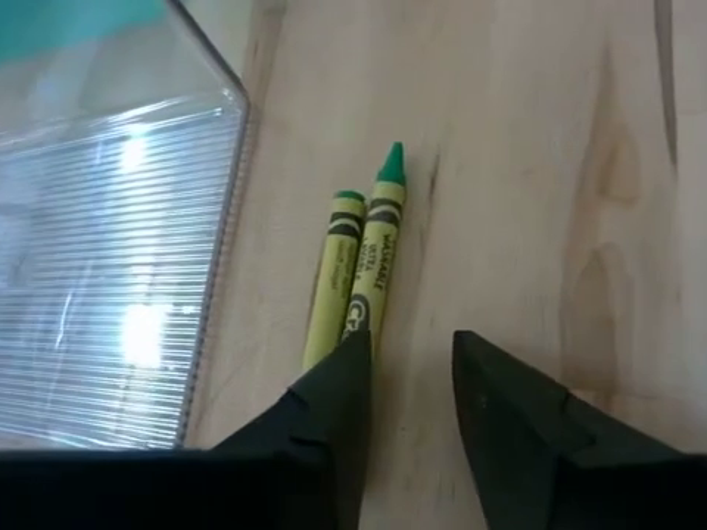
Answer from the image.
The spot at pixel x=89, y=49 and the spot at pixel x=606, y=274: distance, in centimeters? 24.3 cm
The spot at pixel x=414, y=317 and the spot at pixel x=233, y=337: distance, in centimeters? 5.5 cm
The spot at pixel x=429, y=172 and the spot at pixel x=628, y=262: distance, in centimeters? 5.3 cm
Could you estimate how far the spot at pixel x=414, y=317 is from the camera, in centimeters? 11.7 cm
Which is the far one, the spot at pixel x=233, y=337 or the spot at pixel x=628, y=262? The spot at pixel x=233, y=337
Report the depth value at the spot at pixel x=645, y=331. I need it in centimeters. 9.5 cm
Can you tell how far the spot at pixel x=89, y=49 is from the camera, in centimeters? 22.8 cm
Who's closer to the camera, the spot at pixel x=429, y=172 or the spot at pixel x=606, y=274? The spot at pixel x=606, y=274
